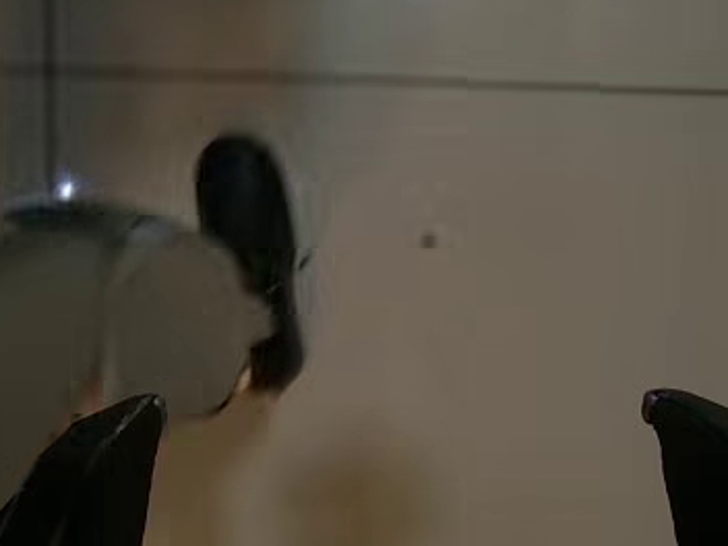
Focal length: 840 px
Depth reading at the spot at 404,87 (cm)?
60.7 cm
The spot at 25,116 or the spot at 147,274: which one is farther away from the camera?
The spot at 25,116
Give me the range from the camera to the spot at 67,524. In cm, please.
8.2 cm
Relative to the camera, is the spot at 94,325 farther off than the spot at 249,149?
Nope
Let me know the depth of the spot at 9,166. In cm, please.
61.1 cm
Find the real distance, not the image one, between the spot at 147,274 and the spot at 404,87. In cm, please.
34.8 cm
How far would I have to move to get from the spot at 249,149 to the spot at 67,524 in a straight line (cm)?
53.7 cm
